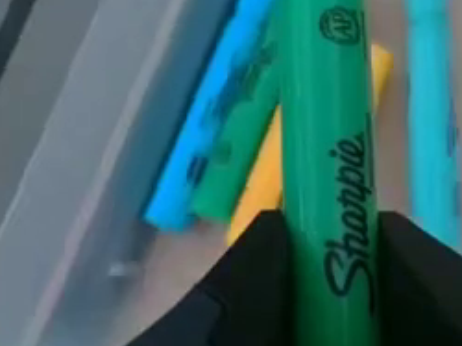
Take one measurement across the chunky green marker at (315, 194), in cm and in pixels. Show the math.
Actual span ≈ 1.4 cm
Opposite edges: (283, 196), (374, 193)
Apparent span = √((374 − 283)² + (196 − 193)²) = 91 px
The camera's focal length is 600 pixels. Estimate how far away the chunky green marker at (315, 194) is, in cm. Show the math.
Depth = focal length × actual span / apparent span = 600 × 1.4 / 91 = 9.2 cm
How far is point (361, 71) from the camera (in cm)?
10.0
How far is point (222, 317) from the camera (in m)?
0.068
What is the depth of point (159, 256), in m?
0.261
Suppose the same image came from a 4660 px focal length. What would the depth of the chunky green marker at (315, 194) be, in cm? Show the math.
Depth = focal length × actual span / apparent span = 4660 × 1.4 / 91 = 71.7 cm
